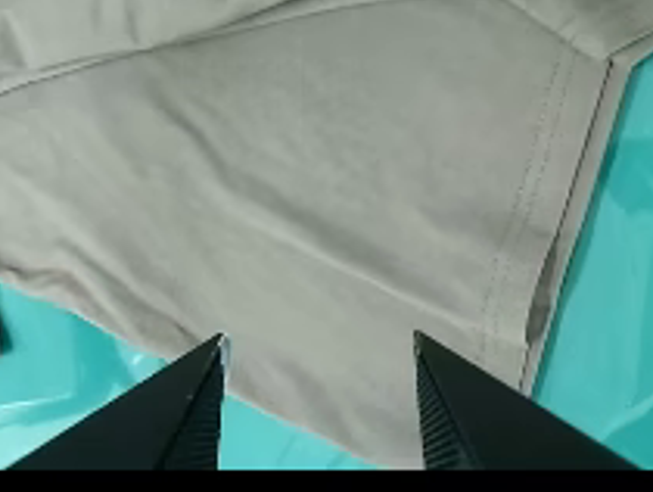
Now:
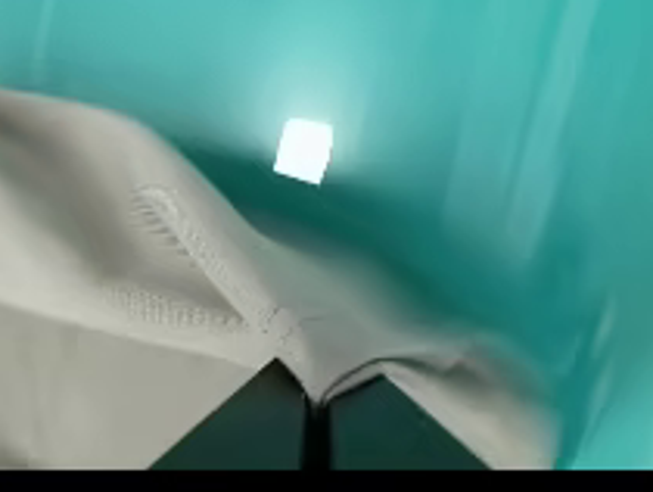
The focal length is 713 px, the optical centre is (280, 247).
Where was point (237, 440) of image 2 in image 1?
on the gripper
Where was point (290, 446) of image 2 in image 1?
on the gripper
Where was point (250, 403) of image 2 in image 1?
on the gripper
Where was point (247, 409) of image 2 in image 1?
on the gripper
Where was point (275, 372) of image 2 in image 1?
on the gripper
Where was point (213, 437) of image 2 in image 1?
on the gripper
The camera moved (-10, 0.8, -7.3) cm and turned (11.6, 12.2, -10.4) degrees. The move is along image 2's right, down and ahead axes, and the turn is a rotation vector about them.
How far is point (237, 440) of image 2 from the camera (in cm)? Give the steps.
Match in image 1: it moves with the camera, so can't triangulate
Depth by eye ≈ 11.2 cm
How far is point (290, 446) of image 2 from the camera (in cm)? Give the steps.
Match in image 1: it moves with the camera, so can't triangulate
Depth by eye ≈ 11.5 cm
